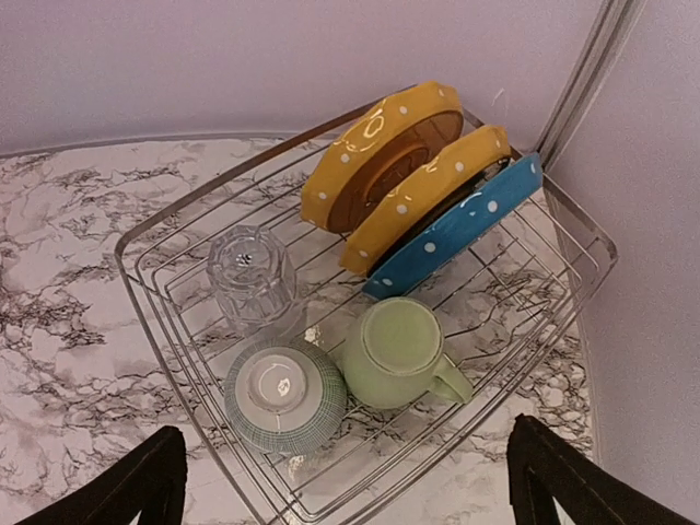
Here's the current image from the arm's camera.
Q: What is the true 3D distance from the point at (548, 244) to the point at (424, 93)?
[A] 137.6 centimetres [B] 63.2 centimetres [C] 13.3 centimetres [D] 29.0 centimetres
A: [D]
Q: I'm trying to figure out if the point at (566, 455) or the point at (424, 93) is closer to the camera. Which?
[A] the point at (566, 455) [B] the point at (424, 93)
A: [A]
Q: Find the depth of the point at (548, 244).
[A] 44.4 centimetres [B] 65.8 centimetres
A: [A]
